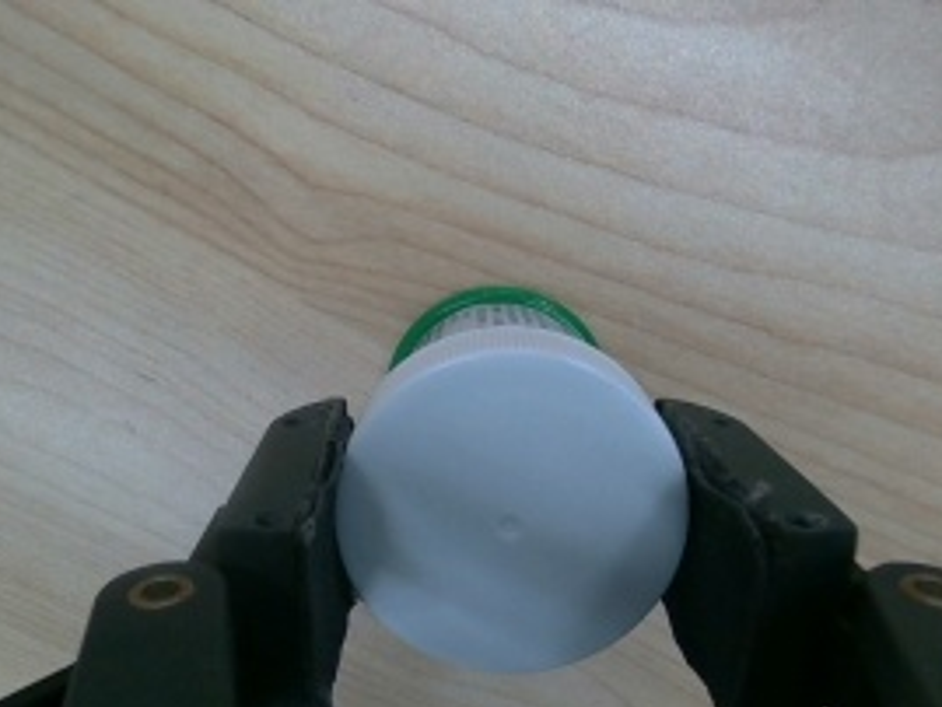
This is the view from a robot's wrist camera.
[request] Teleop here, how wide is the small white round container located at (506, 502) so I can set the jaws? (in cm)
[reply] 3.6
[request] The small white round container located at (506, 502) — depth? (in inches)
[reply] 2.9
